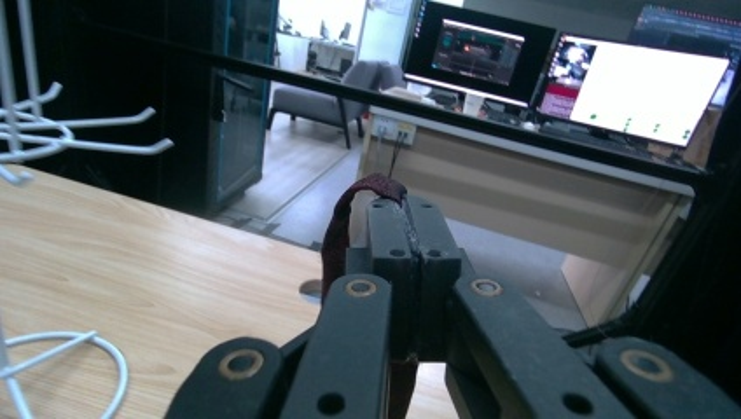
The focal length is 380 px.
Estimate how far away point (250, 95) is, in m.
1.81
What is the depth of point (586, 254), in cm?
158.1
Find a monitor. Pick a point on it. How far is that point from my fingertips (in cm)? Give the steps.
Where the fingertips would meet: pixel (399, 231), depth ≈ 11.2 cm
Monitor: pixel (628, 89), depth ≈ 153.7 cm
Ahead = object depth - fingertip depth = 153.7 - 11.2 = 142.5 cm
Right of the fingertips ≈ 104.5 cm
Down from the fingertips ≈ -49.3 cm
Total distance = √(ahead² + right² + down²) = √(142.5² + 104.5² + (-49.3)²) = 183.5 cm
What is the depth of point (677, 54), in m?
1.45
